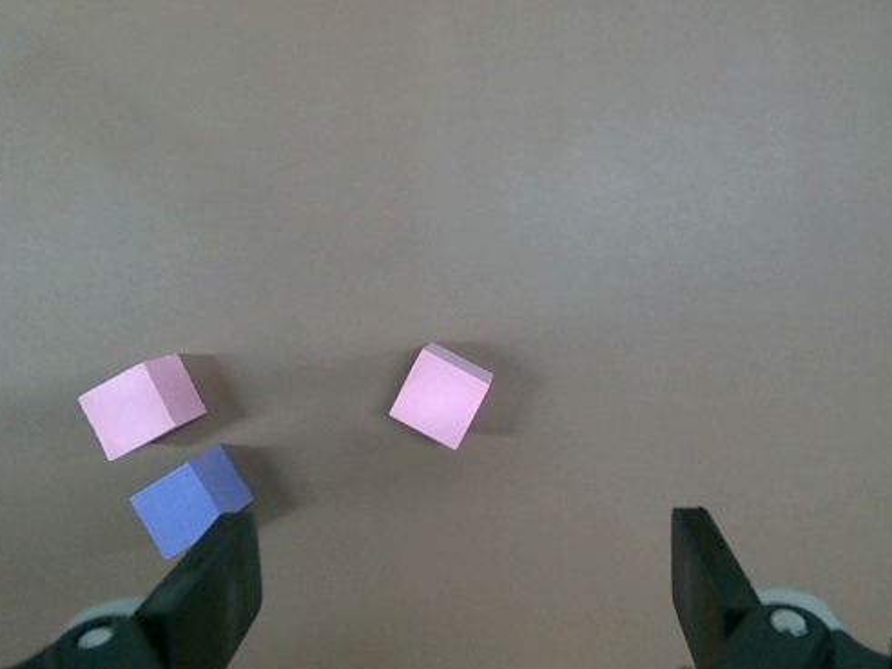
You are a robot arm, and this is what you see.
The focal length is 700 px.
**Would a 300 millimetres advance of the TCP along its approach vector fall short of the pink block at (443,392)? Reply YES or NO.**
YES

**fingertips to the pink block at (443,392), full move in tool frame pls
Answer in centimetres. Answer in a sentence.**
Shift 4.2 centimetres to the left, 8.9 centimetres down and 39.1 centimetres forward.

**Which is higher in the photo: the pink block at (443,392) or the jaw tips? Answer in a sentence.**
In the photo, the pink block at (443,392) appears higher than the jaw tips.

